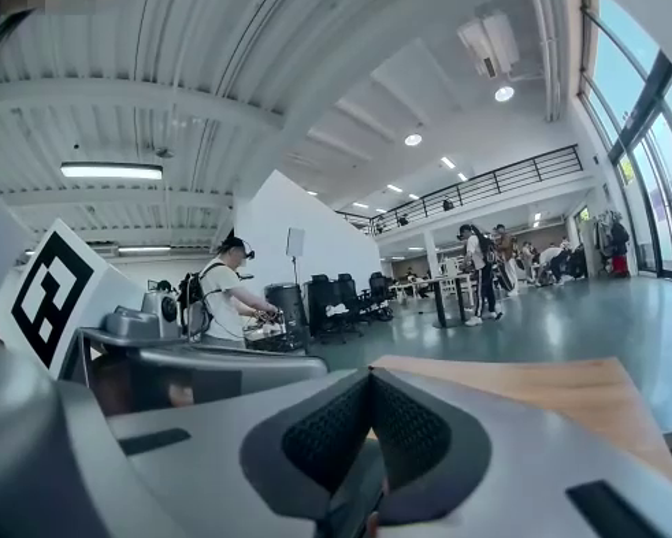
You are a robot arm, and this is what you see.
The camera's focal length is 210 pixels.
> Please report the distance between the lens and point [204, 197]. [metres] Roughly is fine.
3.1 m
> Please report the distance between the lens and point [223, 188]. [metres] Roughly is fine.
3.1 m
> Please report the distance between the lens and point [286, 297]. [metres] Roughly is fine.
3.5 m
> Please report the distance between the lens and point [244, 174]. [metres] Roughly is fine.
2.8 m
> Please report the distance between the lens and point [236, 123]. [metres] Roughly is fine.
1.7 m
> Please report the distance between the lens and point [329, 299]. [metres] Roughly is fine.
3.9 m
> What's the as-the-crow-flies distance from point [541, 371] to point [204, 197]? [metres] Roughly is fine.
4.2 m
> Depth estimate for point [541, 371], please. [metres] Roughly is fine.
0.4 m
